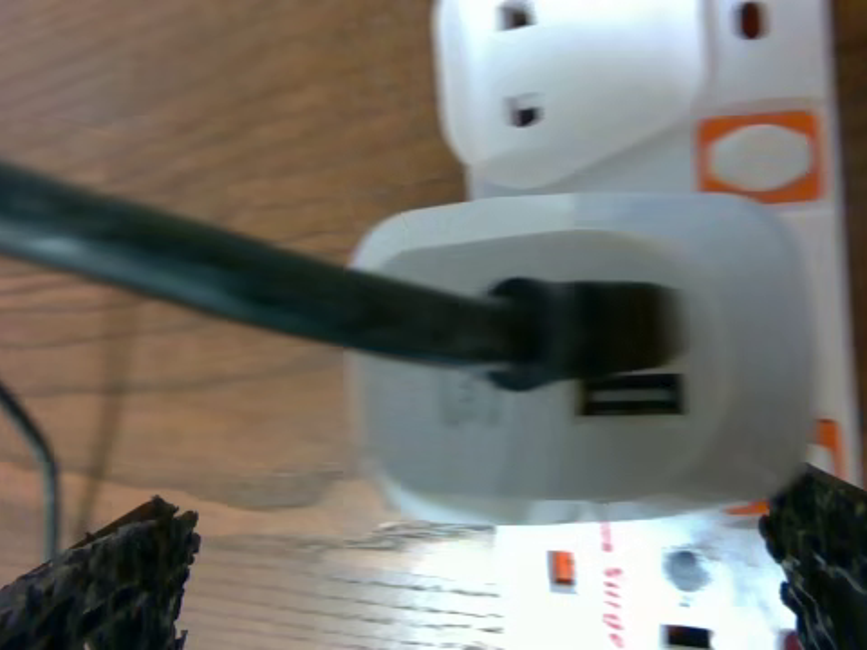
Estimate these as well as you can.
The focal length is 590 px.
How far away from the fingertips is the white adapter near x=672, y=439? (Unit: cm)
roughly 4.0 cm
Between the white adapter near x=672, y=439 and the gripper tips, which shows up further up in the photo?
the white adapter near x=672, y=439
